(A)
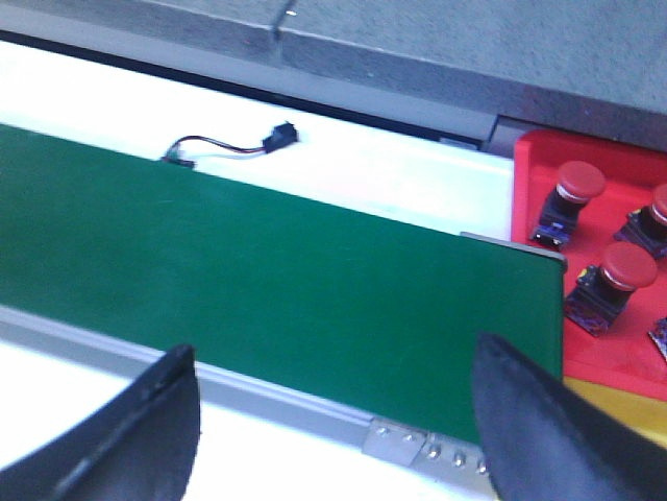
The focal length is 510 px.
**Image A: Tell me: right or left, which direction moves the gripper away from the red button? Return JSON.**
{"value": "left"}

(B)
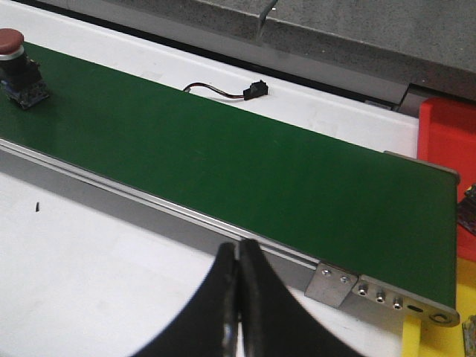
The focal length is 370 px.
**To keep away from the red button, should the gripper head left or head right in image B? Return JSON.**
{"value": "right"}

